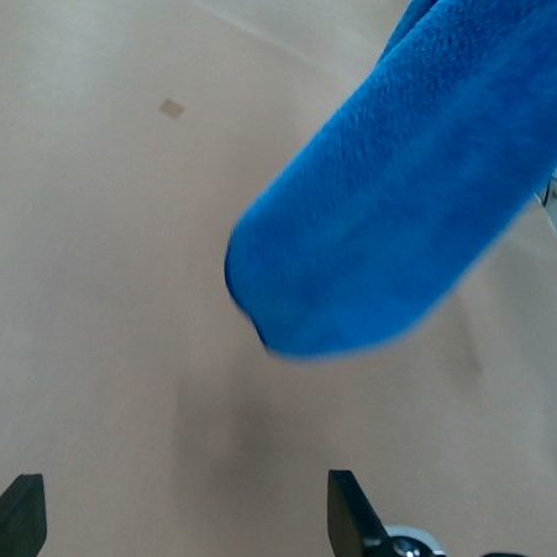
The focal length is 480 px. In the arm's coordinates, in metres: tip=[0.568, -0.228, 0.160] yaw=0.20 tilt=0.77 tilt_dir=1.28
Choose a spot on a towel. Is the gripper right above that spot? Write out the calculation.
Towel: pixel (482, 93)
Spot straight below the gripper: (90, 541)
Error right in the picture: about 0.076 m
Error up in the picture: about 0.123 m
Picture right, in the arm's axes = (cos(yaw), sin(yaw)) = (cos(0.20), sin(0.20)) = (0.980, 0.199)
Picture up, in the arm's axes = (-sin(yaw), cos(yaw)) = (-0.199, 0.980)
Move = error right * picture right + error up * picture up = 0.076 * (0.980, 0.199) + 0.123 * (-0.199, 0.980) = (0.050, 0.136) m
Goal = tip + move = (0.568, -0.228) + (0.050, 0.136) = (0.618, -0.092) m
Length of the move = sqrt(0.050^2 + 0.136^2) = 0.145 m
Lined up (within 0.02 m)? 0.145 >= 0.02, so no
